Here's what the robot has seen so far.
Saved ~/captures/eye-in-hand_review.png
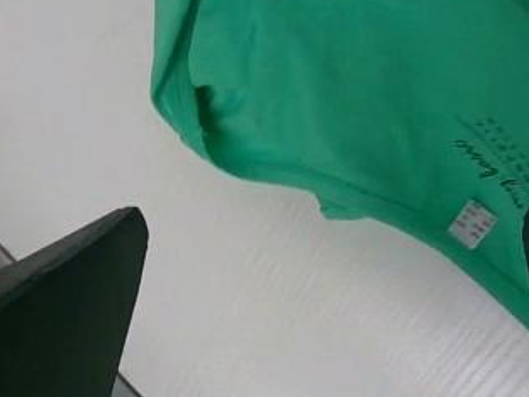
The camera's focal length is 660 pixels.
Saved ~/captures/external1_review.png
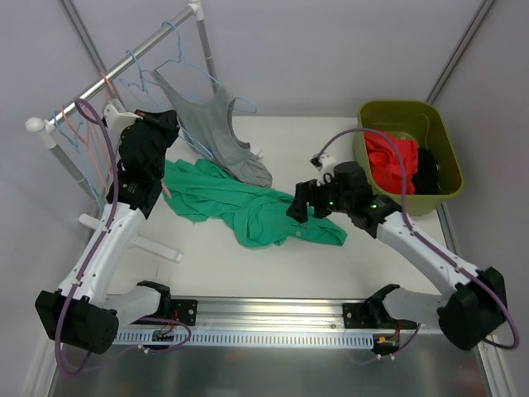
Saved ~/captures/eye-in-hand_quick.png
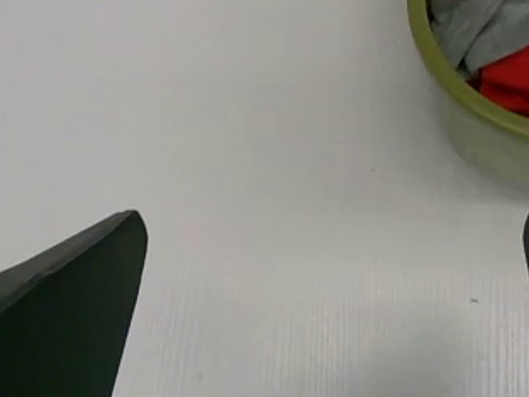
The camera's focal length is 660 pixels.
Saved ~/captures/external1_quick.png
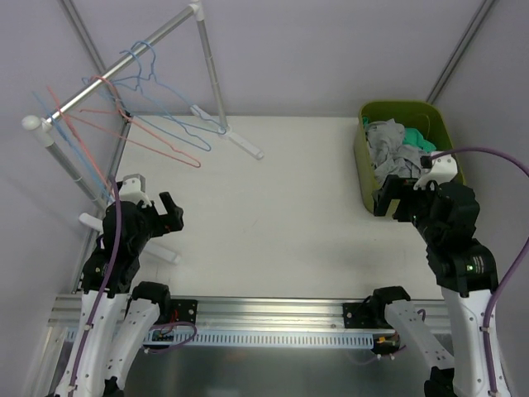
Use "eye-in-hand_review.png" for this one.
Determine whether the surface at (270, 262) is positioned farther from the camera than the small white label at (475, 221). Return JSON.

{"result": true}

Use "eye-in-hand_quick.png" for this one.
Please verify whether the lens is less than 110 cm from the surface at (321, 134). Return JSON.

{"result": true}

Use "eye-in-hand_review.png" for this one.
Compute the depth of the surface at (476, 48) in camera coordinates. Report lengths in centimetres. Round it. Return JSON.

{"result_cm": 25}

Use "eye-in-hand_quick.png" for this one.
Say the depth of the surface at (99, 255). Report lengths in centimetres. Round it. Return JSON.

{"result_cm": 13}

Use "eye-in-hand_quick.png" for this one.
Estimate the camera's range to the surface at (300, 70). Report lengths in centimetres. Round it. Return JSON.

{"result_cm": 50}

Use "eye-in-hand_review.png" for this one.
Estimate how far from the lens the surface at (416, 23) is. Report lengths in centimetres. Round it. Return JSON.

{"result_cm": 26}

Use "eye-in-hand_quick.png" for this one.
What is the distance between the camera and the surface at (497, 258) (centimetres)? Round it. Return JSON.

{"result_cm": 43}

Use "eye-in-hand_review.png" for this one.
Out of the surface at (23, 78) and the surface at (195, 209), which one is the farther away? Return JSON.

{"result": "surface at (23, 78)"}

